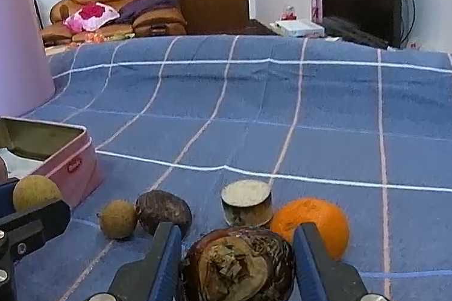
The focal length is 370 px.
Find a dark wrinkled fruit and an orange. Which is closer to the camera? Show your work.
Dark wrinkled fruit: pixel (237, 274), depth: about 10.3 cm
Orange: pixel (325, 215), depth: about 19.7 cm
Compare the depths: 10.3 < 19.7
Closer to the camera: dark wrinkled fruit
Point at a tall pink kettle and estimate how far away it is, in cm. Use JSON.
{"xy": [3, 54], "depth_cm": 42.6}
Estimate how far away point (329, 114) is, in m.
0.376
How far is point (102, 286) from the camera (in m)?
0.200
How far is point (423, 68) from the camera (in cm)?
36.2
